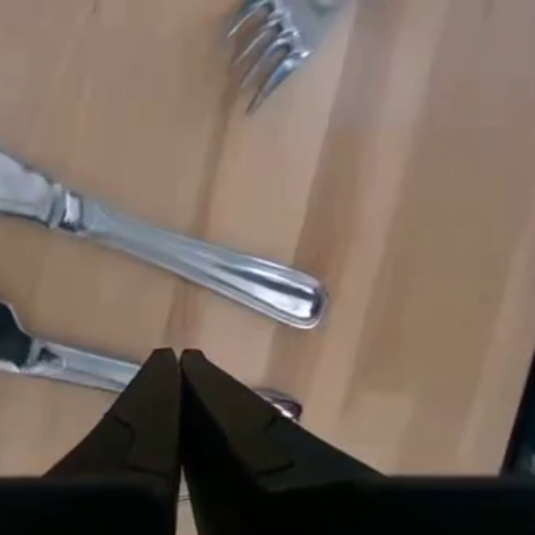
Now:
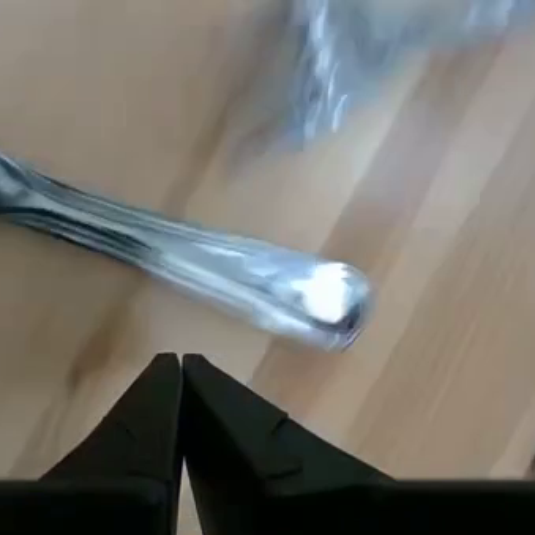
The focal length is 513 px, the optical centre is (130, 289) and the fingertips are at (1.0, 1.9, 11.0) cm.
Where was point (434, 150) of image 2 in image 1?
[382, 64]
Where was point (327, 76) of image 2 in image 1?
[293, 38]
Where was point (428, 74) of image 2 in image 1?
[362, 10]
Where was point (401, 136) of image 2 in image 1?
[353, 64]
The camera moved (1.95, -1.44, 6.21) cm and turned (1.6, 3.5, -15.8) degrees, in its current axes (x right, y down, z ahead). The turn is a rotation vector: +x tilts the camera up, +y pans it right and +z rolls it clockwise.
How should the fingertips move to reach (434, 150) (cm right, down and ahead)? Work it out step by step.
In image 1: (382, 64)
Lens distortion: small
Corrected for the turn = (382, 64) rotated by (-1.6, -3.5, 15.8) degrees = (389, 157)
Parallax in x = 389 - 434 = -45 px
Pixels from centre = 389 - 130 = 259 px
Depth = (focal length · move right - pixels from centre · move ahead) / parallax = (513 · 1.95 - 259 · 6.21) / (-45) = (1000.35 - 1608.39) / (-45) = -608.04 / (-45) = 13.5 cm
Right of the camera = (x - centre x) · depth / focal length = (434 - 130) · 13.5 / 513 = 8.0 cm
Down from the camera = (y - centre y) · depth / focal length = (150 - 289) · 13.5 / 513 = -3.7 cm
Offset = (right, down, depth) - fingertips = (8.0, -3.7, 13.5) - (1.0, 1.9, 11.0) = (7.0, -5.6, 2.5) cm
Between the fingers? no
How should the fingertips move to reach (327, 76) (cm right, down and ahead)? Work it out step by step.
In image 1: (293, 38)
Lens distortion: small
Corrected for the turn = (293, 38) rotated by (-1.6, -3.5, 15.8) degrees = (316, 108)
Parallax in y = 108 - 76 = 32 px
Pixels from centre = 108 - 289 = -181 px
Depth = (focal length · move down - pixels from centre · move ahead) / parallax = (513 · (-1.44) - (-181) · 6.21) / 32 = (-738.72 - (-1124.01)) / 32 = 385.29 / 32 = 12.0 cm
Right of the camera = (x - centre x) · depth / focal length = (327 - 130) · 12.0 / 513 = 4.6 cm
Down from the camera = (y - centre y) · depth / focal length = (76 - 289) · 12.0 / 513 = -5.0 cm
Offset = (right, down, depth) - fingertips = (4.6, -5.0, 12.0) - (1.0, 1.9, 11.0) = (3.6, -6.9, 1.0) cm
Between the fingers? no
